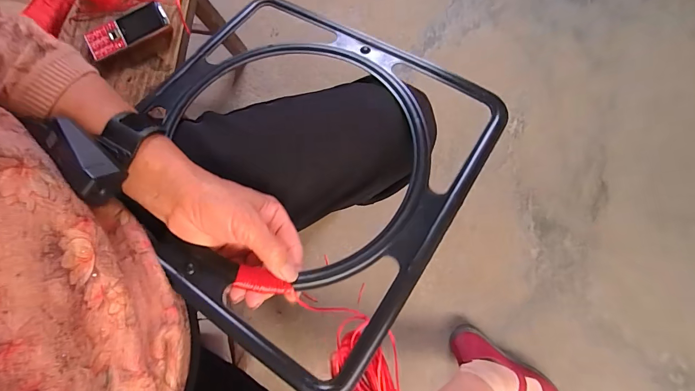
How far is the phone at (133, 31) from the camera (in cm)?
57.1
